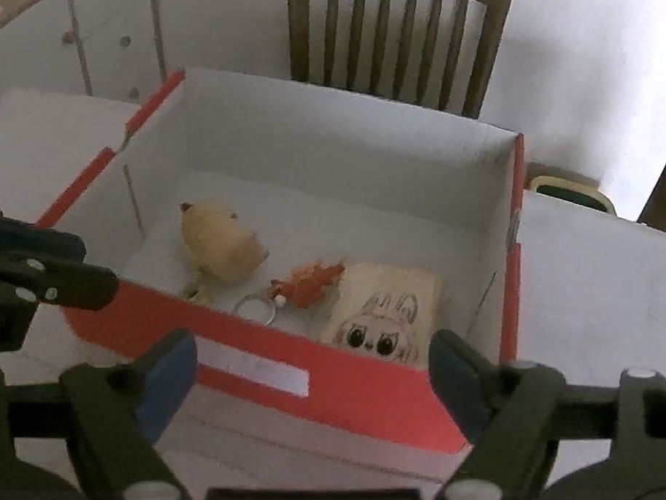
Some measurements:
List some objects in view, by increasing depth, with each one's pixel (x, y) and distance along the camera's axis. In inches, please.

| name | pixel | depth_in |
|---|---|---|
| beige cartoon pouch | [386, 312] | 12.8 |
| red toy keychain | [307, 285] | 14.8 |
| yellow plush toy | [213, 235] | 15.0 |
| red and white box | [328, 175] | 18.2 |
| white drawer cabinet | [120, 58] | 43.5 |

